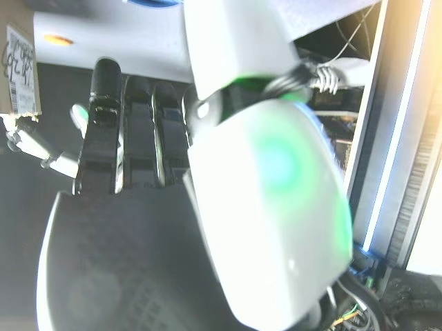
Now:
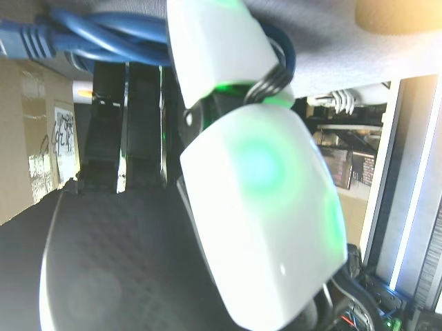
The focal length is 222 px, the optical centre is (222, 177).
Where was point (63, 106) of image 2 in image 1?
[19, 31]
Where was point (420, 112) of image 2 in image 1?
[399, 71]
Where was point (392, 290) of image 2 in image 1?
[365, 251]
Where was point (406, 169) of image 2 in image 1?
[383, 129]
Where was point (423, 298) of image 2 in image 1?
[394, 257]
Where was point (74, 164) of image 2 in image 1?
[33, 103]
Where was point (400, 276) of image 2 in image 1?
[373, 237]
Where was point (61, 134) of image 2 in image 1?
[16, 61]
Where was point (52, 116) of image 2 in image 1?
[4, 33]
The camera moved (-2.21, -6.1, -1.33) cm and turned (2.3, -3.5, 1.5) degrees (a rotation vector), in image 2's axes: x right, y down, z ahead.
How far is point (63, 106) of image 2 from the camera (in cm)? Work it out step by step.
Same point in image 1: (19, 31)
Lens distortion: too large to triangulate
Estimated depth ≈ 26.0 cm
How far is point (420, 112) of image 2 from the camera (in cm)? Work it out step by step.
Same point in image 1: (399, 71)
Lens distortion: too large to triangulate
Estimated depth ≈ 34.4 cm
